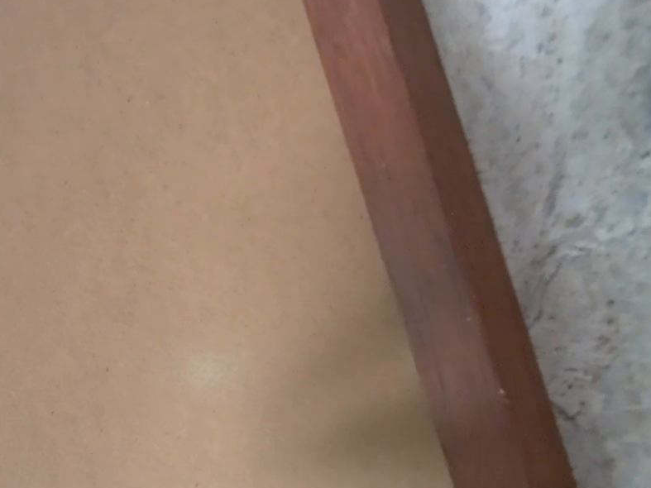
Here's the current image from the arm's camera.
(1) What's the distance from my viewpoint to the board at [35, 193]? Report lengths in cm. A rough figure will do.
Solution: 18 cm
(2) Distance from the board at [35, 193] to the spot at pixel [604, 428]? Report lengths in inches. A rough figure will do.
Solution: 7 in
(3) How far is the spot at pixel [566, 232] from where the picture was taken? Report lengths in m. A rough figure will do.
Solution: 0.09 m
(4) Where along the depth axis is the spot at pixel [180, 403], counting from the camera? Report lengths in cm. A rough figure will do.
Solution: 15 cm
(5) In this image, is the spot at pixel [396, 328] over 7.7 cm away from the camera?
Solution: Yes
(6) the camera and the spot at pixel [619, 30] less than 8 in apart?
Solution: Yes
